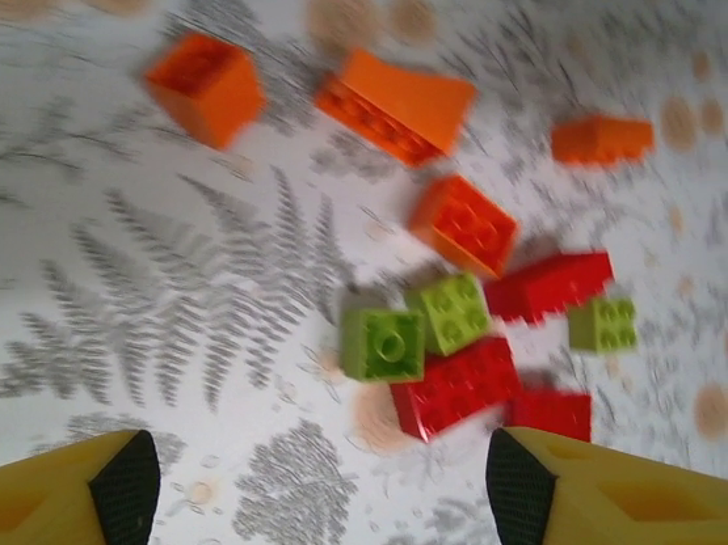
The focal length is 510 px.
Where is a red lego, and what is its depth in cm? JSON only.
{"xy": [475, 379], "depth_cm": 25.1}
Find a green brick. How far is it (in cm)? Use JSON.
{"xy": [382, 346], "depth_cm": 23.3}
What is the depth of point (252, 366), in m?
0.228
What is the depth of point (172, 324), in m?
0.215
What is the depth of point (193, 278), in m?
0.219
